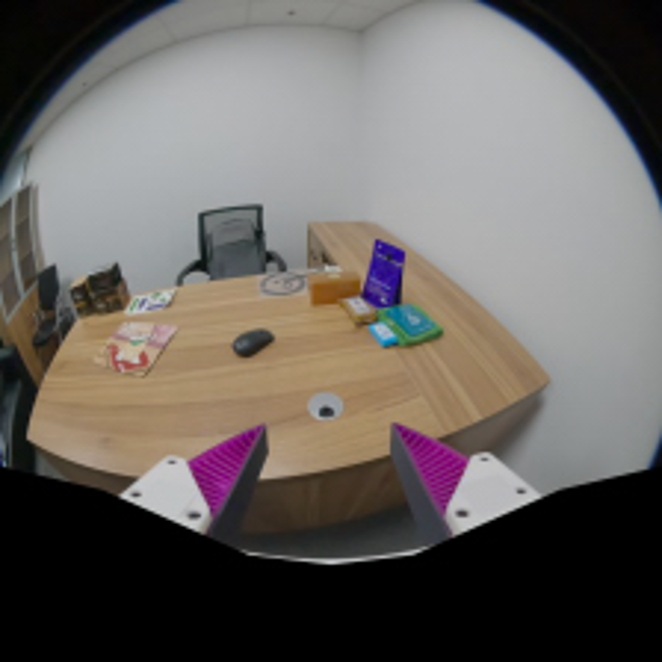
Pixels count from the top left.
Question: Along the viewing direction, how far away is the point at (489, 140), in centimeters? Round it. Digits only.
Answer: 61

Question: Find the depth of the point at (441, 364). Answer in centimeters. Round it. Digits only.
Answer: 60

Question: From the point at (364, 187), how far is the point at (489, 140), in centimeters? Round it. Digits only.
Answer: 121

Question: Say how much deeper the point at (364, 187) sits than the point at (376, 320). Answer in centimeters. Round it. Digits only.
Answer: 100

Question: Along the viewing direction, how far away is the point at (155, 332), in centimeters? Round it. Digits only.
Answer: 63

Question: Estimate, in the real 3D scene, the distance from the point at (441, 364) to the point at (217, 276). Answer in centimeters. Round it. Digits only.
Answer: 123

